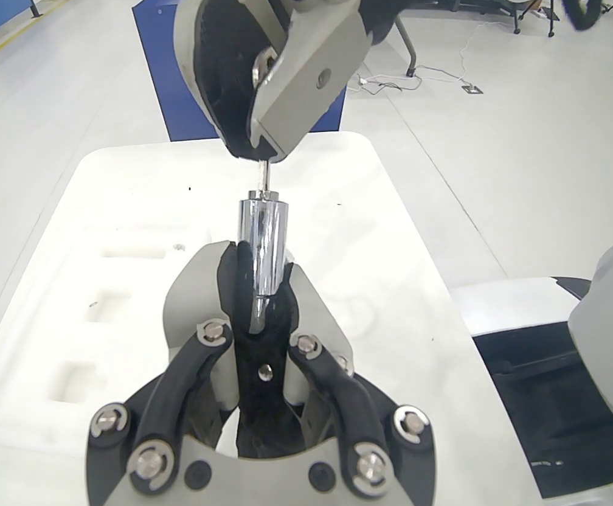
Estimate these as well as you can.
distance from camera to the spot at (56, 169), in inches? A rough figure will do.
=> about 56 in
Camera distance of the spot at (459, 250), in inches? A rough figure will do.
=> about 52 in
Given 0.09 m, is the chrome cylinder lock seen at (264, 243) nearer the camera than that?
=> no
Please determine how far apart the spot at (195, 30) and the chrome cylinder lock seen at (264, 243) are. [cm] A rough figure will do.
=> about 7 cm
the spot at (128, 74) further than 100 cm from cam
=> yes
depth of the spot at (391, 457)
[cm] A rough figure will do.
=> about 7 cm
